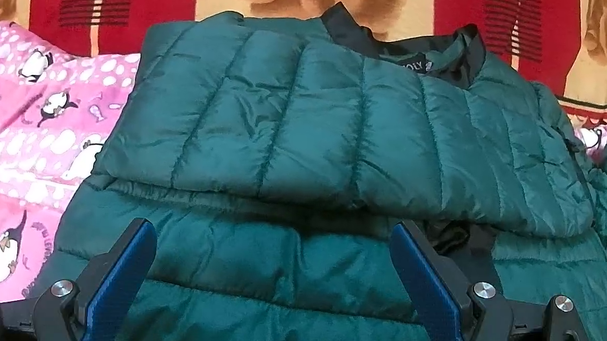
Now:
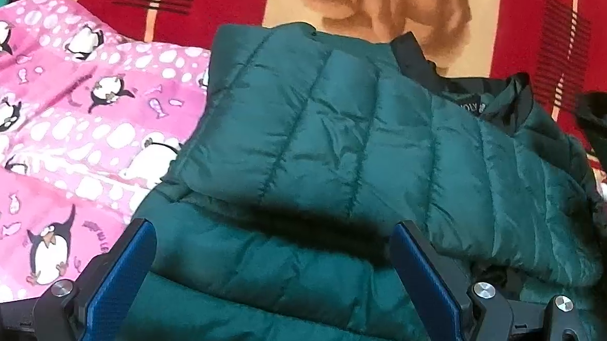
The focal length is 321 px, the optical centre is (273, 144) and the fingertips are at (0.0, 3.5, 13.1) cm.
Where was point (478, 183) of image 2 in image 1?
[417, 134]
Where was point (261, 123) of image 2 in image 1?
[174, 106]
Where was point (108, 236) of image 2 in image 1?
[51, 232]
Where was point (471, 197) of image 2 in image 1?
[410, 150]
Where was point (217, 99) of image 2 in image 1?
[136, 91]
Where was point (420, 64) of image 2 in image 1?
[353, 32]
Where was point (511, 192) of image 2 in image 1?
[460, 141]
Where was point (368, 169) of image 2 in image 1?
[287, 134]
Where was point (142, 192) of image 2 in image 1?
[76, 187]
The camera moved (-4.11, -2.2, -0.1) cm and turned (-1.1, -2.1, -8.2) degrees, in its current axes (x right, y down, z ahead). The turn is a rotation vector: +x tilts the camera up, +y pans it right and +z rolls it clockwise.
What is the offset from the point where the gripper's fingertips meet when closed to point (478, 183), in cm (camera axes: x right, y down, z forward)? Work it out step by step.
Match in image 1: (417, 134)
Lens distortion: too large to triangulate
Depth: about 18.3 cm
Right of the camera: about 13.9 cm
Down from the camera: about 2.6 cm
From the fingertips = (right, down, depth) - fingertips = (13.9, 2.6, 18.3) - (0.0, 3.5, 13.1) = (13.9, -0.9, 5.2) cm
Between the fingers? no
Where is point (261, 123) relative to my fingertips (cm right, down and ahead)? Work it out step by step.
Match in image 1: (174, 106)
Lens distortion: small
Without the rotation = (174, 106) rotated by (1.1, 2.1, 8.2) degrees = (193, 87)
Parallax in x = 193 - 261 = -68 px
Pixels from centre = 193 - 273 = -80 px
Depth = (focal length * move right - pixels from centre * move ahead) / parallax = (321 * (-4.11) - (-80) * (-0.1)) / (-68) = (-1319.31 - 8) / (-68) = -1327.31 / (-68) = 19.5 cm
Right of the camera = (x - centre x) * depth / focal length = (261 - 273) * 19.5 / 321 = -0.7 cm
Down from the camera = (y - centre y) * depth / focal length = (123 - 144) * 19.5 / 321 = -1.3 cm
From the fingertips = (right, down, depth) - fingertips = (-0.7, -1.3, 19.5) - (0.0, 3.5, 13.1) = (-0.7, -4.8, 6.4) cm
Between the fingers? no
